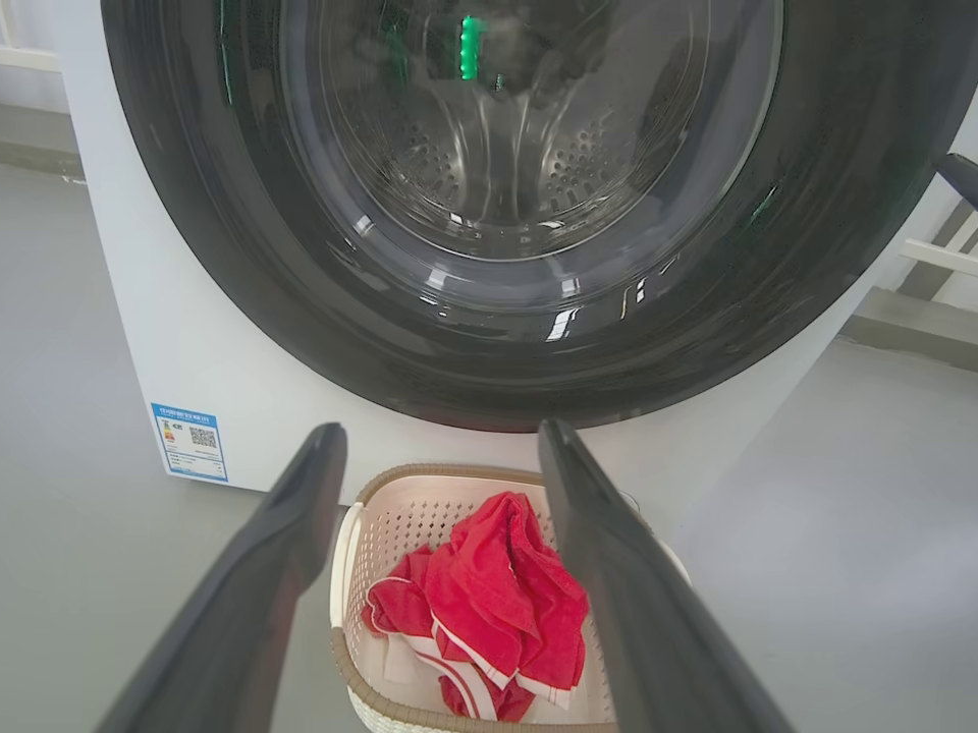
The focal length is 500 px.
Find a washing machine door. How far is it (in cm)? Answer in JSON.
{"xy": [197, 205], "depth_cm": 35.7}
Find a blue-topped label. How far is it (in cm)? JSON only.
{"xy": [188, 443], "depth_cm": 57.4}
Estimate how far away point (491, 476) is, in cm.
53.0
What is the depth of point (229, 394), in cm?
51.4
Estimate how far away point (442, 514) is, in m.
0.551
